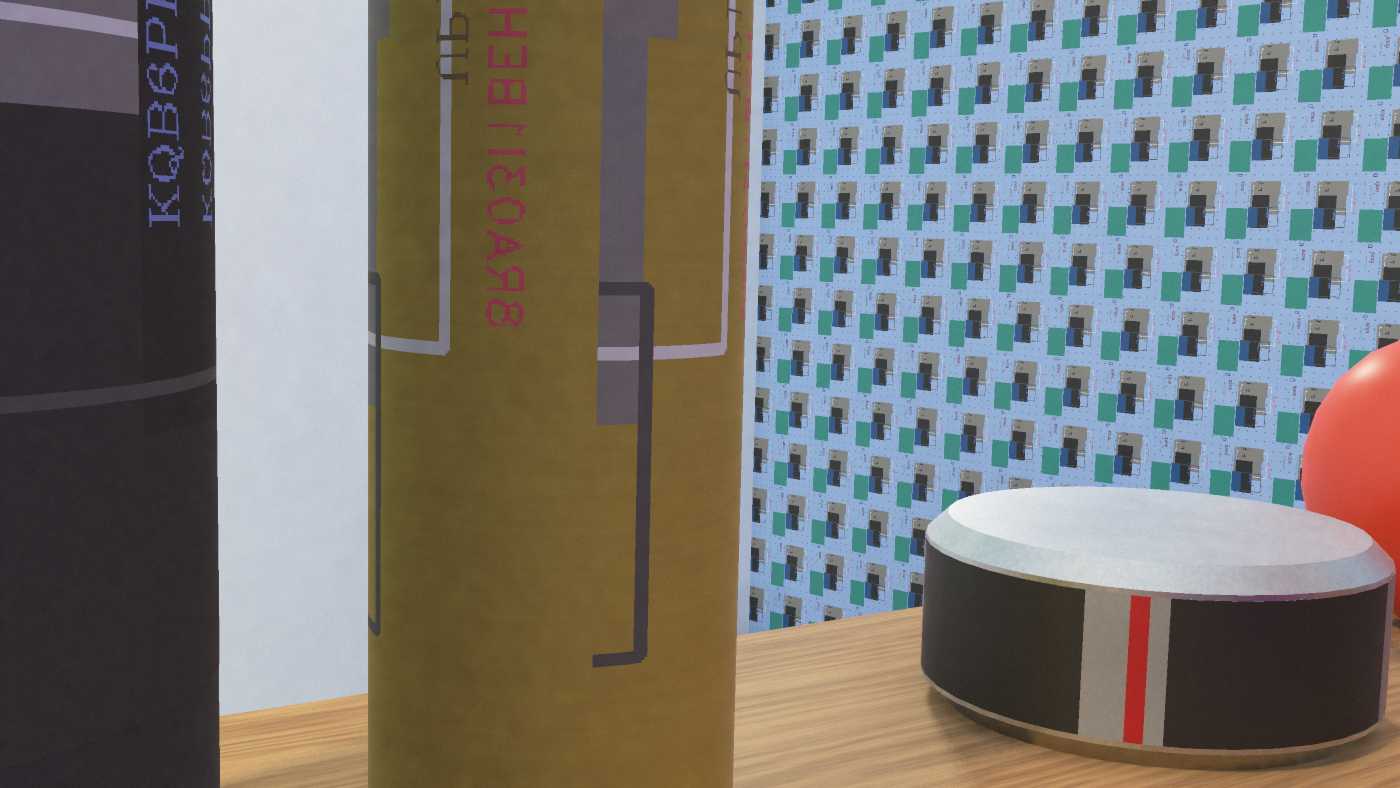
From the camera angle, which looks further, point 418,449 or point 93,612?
point 418,449

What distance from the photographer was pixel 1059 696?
264 mm

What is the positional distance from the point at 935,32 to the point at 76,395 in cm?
432.2

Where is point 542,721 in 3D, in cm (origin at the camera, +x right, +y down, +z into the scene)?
(-2.0, 4.2, 20.1)

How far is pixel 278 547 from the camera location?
369.6cm

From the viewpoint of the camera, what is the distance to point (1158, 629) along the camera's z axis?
0.26 meters

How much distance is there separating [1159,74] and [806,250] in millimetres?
1217

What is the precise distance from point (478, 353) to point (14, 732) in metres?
0.08

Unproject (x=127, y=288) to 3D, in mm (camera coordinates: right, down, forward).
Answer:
(-53, -10, 145)

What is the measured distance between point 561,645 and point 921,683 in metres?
0.13

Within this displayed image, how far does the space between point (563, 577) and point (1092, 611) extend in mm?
103

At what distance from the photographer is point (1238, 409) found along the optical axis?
12.265ft

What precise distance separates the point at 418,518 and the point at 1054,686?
0.12m

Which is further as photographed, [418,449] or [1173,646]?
[1173,646]

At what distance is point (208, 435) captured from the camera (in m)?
0.16

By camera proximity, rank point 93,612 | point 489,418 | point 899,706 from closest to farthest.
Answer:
point 93,612 < point 489,418 < point 899,706

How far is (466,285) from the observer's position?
0.644 ft

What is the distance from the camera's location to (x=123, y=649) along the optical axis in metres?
0.15

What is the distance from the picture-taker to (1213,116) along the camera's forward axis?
3737 mm

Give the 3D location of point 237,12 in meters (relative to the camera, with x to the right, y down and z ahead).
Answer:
(-1.038, -0.856, 3.493)

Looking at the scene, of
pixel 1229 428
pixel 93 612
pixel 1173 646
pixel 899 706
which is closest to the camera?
pixel 93 612

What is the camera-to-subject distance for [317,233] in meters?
3.69

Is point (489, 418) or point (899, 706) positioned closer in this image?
point (489, 418)
